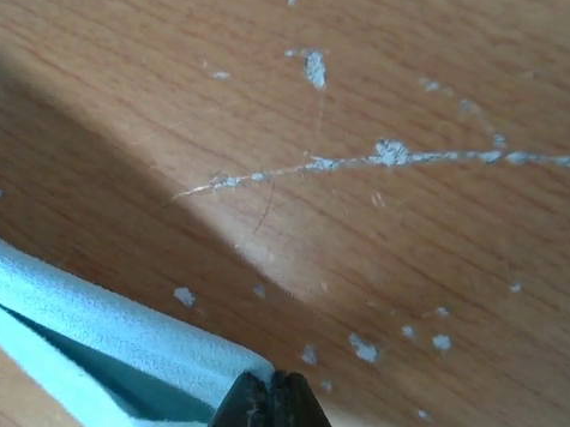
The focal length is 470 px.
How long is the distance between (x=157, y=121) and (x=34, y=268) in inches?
1.76

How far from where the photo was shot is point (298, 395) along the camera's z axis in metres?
0.08

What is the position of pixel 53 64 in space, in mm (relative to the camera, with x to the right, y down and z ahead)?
(-51, -33, 102)

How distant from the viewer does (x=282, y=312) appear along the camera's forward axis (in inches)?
3.92

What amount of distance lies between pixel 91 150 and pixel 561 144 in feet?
0.30

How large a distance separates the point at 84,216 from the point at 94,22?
0.04m

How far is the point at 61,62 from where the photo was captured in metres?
0.10

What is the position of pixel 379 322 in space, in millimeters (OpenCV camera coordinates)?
(19, 22, 95)

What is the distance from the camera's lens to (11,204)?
112mm

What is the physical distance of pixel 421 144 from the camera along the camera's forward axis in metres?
0.09

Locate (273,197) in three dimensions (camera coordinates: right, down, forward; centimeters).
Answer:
(-0.2, -0.3, 9.5)

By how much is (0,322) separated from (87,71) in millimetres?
64

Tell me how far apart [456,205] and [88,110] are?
0.258ft

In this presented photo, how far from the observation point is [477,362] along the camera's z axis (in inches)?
3.61

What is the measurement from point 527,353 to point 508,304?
0.01 meters

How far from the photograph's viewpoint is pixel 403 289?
0.09 metres

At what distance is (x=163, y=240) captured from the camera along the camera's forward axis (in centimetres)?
10.3

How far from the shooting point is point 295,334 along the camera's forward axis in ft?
0.33
